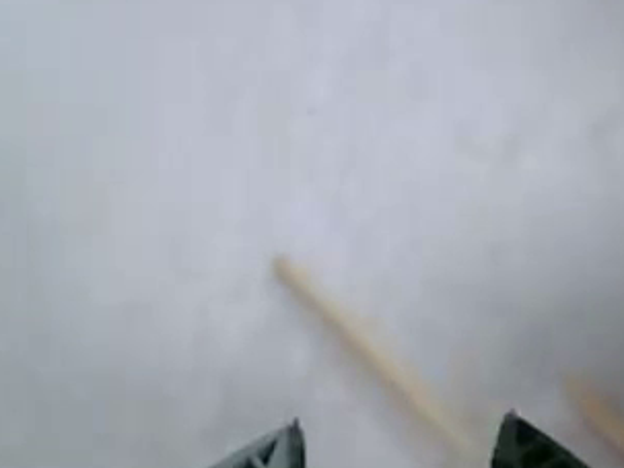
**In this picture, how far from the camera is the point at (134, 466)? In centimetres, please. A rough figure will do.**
The camera is 20 cm from the point at (134, 466).

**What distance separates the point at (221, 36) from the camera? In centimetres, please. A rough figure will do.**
Close to 25 cm.

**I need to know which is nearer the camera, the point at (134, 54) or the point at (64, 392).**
The point at (64, 392) is nearer.

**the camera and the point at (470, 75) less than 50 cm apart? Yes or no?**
Yes.

